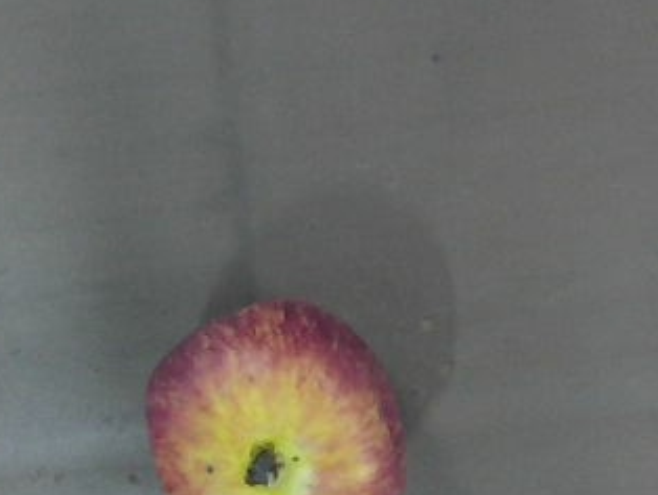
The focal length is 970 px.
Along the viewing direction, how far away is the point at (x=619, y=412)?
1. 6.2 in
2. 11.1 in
2

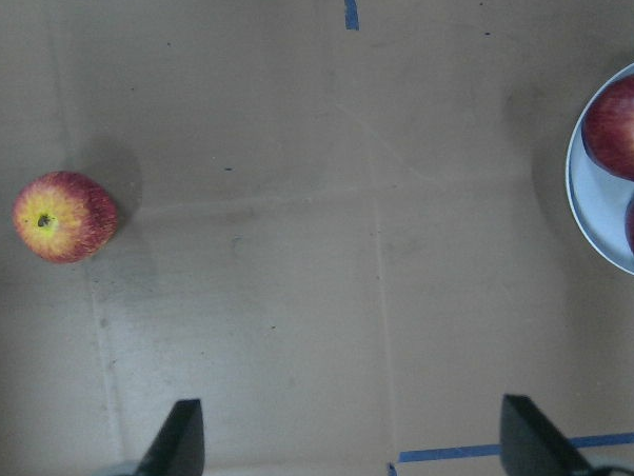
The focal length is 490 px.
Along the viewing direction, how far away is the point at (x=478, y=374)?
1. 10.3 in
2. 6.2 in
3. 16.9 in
3

